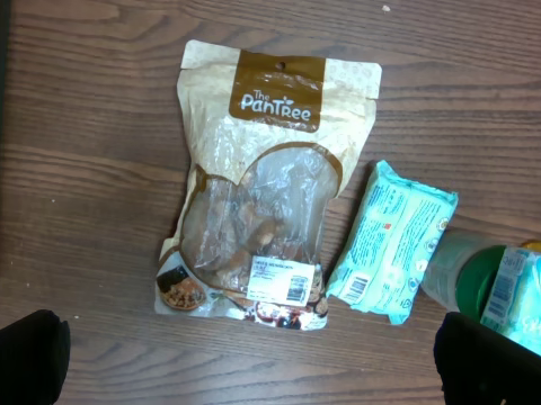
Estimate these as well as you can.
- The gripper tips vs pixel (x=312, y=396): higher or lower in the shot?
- In the shot, the gripper tips appear higher than pixel (x=312, y=396).
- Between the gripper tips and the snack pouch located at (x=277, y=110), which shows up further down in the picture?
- In the picture, the gripper tips appear further down.
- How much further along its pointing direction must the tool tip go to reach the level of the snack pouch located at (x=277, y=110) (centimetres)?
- Around 20.8 centimetres forward.
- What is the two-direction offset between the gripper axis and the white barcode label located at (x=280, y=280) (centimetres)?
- You'd move 3.2 centimetres right and 10.8 centimetres down.
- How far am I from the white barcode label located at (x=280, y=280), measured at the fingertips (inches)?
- Estimated at 7.7 inches.
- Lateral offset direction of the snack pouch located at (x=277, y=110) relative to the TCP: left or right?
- Hmm, right.
